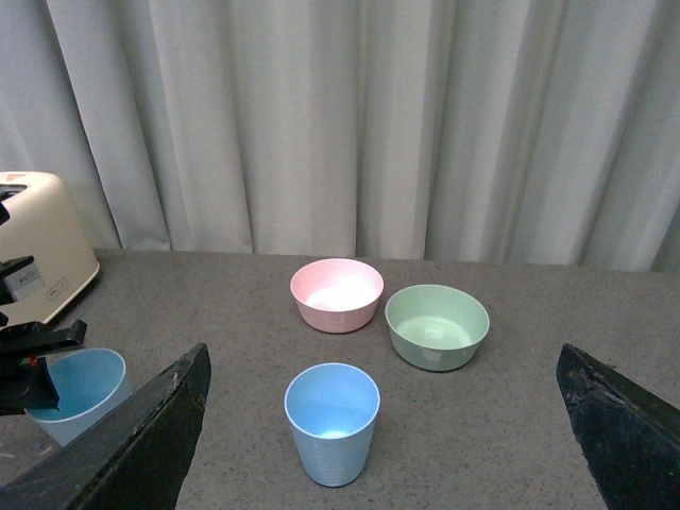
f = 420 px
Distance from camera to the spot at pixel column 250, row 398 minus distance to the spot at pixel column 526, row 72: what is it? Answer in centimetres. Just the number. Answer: -10.8
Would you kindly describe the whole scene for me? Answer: A pink cup, a green cup and a blue cup stand on a dark grey surface in front of a pale grey curtain. At the left, another blue cup is next to a black mechanical device, with a cream-coloured appliance behind it. Two dark gripper fingers reach in from the lower left and right.
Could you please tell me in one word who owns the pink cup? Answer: Unknown
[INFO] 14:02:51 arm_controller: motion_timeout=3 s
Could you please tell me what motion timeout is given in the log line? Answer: The motion timeout is 3 s.
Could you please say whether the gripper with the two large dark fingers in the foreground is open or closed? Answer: It is open.
